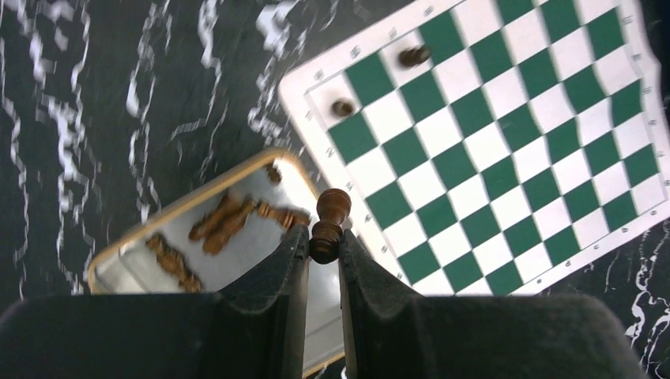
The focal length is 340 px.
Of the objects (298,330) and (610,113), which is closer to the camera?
(298,330)

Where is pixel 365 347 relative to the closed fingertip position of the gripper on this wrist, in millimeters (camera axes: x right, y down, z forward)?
(8, 6, -98)

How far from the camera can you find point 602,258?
384 mm

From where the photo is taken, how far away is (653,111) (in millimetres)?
346

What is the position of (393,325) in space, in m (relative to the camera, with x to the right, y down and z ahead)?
(0.008, 0.016, 0.042)

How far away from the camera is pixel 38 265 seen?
0.30m

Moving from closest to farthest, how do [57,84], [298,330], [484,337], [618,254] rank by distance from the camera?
[484,337] < [298,330] < [57,84] < [618,254]

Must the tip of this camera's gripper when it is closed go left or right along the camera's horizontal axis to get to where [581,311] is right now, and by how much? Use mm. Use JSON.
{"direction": "right", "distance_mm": 27}

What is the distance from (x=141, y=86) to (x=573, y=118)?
400 mm

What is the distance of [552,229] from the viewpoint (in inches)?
14.32

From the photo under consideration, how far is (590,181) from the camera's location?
356 mm

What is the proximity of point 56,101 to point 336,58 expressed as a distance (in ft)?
0.76

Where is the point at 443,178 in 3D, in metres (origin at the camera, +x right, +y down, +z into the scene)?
(0.111, -0.014, 0.331)

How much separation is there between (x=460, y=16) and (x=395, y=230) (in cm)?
20.3

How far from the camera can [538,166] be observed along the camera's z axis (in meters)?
0.34

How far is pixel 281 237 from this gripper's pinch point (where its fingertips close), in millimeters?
179

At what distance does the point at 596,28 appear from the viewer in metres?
0.32

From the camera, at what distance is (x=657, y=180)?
1.206ft

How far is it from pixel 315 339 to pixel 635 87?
1.348 feet

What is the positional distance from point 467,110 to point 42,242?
0.40 meters

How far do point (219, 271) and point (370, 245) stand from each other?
147 millimetres

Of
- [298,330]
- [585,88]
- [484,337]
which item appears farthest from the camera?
[585,88]

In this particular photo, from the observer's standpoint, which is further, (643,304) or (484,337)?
(643,304)

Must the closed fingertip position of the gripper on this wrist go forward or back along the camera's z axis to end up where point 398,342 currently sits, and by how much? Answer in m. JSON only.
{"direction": "back", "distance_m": 0.109}

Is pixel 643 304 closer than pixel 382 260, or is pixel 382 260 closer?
pixel 382 260

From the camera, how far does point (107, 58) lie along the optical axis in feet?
0.88

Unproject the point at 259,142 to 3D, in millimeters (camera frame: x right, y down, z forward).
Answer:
(-61, -44, 300)
